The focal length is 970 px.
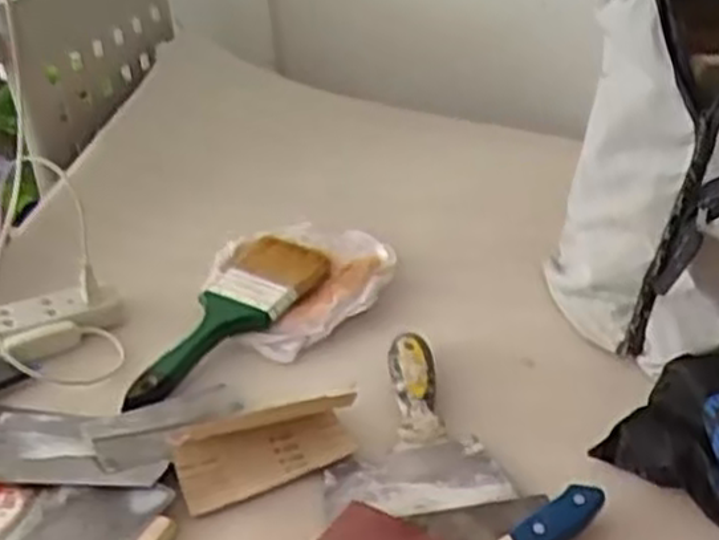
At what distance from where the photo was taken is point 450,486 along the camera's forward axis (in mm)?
663

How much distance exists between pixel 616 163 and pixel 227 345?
1.129 ft

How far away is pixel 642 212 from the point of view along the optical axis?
2.311 ft

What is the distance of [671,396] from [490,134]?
0.53 meters

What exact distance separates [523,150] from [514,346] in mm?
397

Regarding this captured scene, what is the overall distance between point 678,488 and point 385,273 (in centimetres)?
32.5

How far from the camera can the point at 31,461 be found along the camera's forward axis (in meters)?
0.68

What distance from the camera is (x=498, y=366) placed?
775 mm

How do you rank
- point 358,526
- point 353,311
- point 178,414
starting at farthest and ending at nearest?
1. point 353,311
2. point 178,414
3. point 358,526

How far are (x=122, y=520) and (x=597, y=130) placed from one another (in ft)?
1.44

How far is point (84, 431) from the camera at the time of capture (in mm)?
713

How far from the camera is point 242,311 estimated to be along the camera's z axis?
0.82 metres

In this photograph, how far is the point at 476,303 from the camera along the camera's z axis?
0.86m

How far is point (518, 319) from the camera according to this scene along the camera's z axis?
84.8cm

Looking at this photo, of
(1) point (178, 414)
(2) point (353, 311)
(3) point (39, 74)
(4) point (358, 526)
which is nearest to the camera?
(4) point (358, 526)

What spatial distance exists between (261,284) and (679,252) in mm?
356

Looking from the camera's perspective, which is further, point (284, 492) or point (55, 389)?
point (55, 389)

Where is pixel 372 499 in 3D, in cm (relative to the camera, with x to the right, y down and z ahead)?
(0.9, 15.5, 65.7)

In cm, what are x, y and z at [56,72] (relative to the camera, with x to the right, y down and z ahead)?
(-31.0, -20.4, 104.6)

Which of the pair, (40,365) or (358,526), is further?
(40,365)

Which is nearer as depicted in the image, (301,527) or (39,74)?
(301,527)

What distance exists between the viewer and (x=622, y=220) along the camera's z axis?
731mm

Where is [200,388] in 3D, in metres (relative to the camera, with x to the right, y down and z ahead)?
(-0.123, 0.093, 0.778)
